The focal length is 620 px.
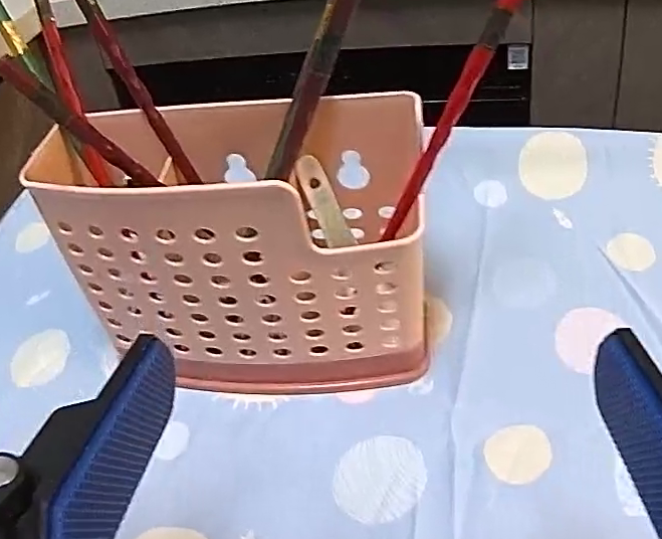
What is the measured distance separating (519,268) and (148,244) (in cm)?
23.0

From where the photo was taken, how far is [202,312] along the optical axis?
30.4cm

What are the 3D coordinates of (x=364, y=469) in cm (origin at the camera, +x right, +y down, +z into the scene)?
(1.5, 10.1, 30.5)

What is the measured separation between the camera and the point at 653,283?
0.356 meters

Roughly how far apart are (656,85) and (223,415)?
2.276 ft

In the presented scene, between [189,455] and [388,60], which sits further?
[388,60]

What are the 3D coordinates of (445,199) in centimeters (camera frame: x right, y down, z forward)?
(8.1, -4.9, 43.5)

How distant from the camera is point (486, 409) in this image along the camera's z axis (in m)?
0.318

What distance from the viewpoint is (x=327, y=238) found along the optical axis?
0.317 meters

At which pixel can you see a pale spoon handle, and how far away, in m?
(326, 199), 0.313 m

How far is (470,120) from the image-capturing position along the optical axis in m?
0.812

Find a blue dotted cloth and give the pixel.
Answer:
(583, 410)

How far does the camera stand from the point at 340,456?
31.2cm

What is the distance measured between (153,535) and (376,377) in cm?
14.7

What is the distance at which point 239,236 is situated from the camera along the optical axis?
26.5 cm

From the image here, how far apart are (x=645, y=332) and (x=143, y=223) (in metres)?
0.279

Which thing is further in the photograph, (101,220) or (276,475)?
(276,475)

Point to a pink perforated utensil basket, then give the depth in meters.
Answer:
(241, 280), 0.283 meters

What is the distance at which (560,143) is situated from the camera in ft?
1.413

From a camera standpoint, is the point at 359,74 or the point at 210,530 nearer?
the point at 210,530
